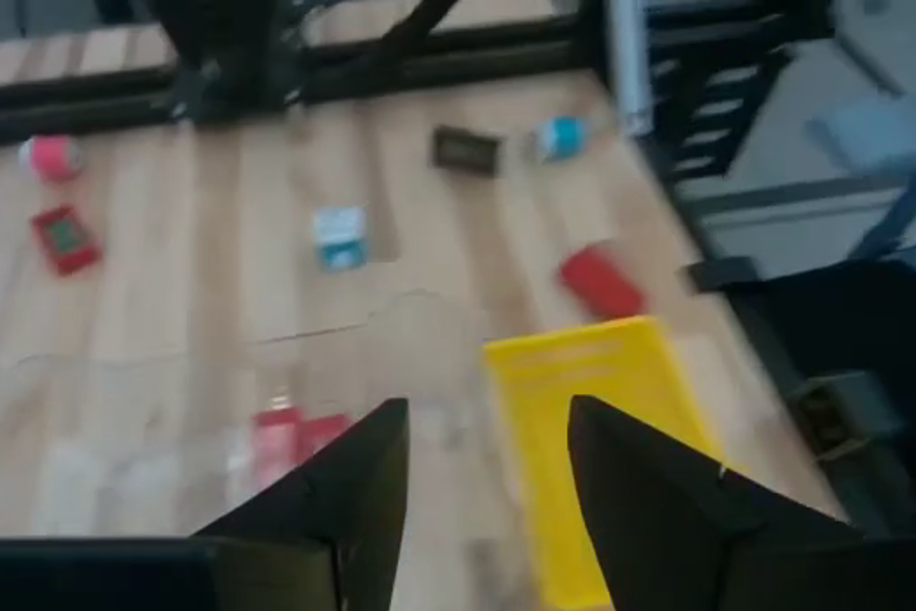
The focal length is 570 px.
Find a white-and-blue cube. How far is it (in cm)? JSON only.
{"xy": [340, 220], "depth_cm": 44.3}
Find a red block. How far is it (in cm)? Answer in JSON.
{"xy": [590, 275], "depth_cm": 44.1}
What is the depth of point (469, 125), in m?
0.570
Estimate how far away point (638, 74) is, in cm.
55.3
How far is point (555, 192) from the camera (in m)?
0.517
